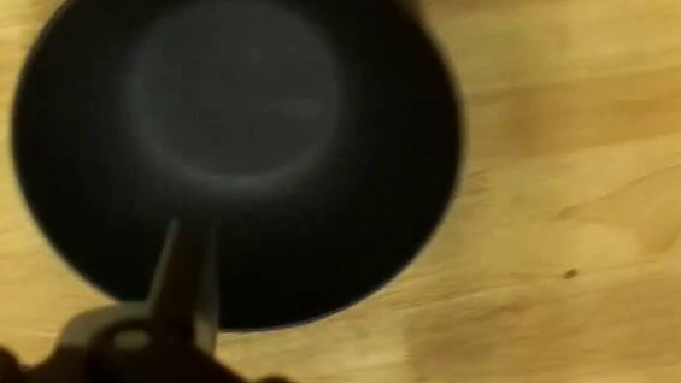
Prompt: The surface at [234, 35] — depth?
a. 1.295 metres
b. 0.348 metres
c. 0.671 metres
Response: b

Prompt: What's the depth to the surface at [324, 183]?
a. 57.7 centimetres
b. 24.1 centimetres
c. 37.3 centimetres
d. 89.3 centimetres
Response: c

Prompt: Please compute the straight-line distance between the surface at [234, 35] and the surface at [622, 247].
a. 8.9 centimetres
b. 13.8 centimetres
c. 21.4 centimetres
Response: c

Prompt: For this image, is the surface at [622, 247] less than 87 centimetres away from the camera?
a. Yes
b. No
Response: a

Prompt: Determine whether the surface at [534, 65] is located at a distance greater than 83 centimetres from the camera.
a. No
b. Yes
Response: a

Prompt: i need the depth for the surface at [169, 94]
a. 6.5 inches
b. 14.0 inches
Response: b

